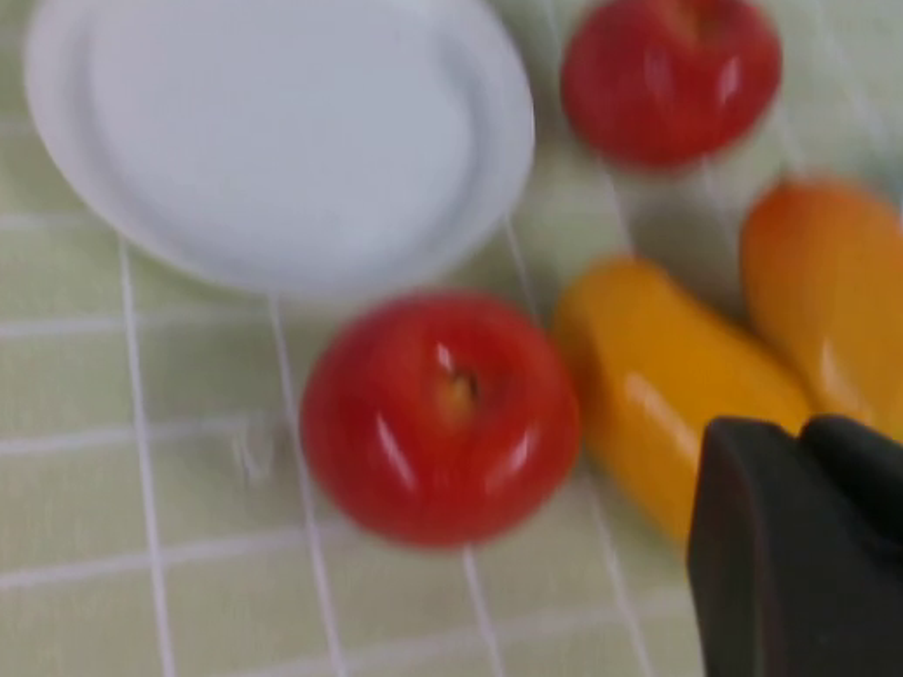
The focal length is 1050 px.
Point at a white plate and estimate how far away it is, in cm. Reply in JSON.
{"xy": [269, 88], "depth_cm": 40.1}
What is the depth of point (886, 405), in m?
0.326
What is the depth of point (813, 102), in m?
0.473
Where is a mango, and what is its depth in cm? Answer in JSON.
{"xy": [659, 363], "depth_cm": 32.7}
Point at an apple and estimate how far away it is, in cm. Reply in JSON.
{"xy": [443, 414], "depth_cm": 27.9}
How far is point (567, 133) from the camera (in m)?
0.429
